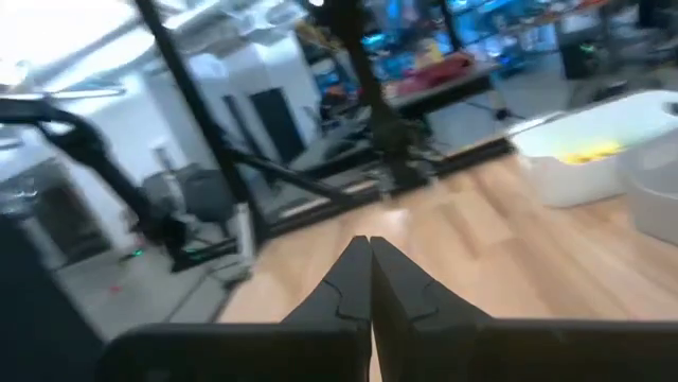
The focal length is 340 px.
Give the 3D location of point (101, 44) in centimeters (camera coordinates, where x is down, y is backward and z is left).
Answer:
(-187.8, -429.2, 296.9)

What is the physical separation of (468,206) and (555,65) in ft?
16.602

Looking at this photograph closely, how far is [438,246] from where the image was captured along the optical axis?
48.9 centimetres

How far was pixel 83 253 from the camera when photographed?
461.3 centimetres

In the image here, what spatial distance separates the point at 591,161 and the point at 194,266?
2.786ft

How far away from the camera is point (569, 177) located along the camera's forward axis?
42.8 centimetres

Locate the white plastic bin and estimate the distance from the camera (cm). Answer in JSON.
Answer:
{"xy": [577, 169], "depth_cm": 42.1}

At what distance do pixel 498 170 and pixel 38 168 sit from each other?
5.398m

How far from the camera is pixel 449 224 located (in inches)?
21.15

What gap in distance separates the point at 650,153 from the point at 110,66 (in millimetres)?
5402

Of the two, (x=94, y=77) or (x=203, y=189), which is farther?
(x=94, y=77)

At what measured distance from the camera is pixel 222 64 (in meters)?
5.160

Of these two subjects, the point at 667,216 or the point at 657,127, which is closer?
the point at 667,216

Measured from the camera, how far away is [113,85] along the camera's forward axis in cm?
459.4

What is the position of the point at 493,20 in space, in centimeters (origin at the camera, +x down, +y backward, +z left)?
(-230.9, -456.9, -211.0)

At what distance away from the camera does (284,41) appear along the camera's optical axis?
16.856ft

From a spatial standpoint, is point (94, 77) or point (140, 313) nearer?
point (140, 313)

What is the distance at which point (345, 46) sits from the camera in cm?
63.2
